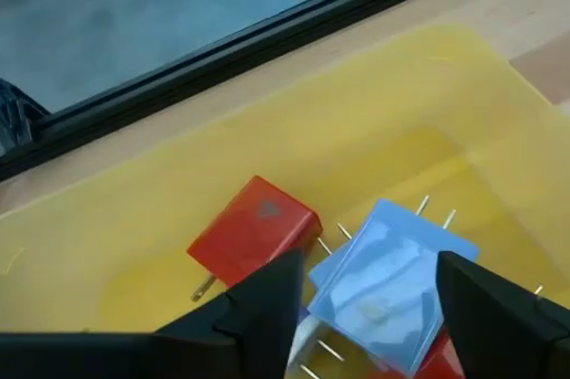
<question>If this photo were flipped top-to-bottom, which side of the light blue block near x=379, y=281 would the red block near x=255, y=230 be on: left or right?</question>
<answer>Left</answer>
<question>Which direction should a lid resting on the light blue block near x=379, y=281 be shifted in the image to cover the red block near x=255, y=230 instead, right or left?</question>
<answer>Left</answer>
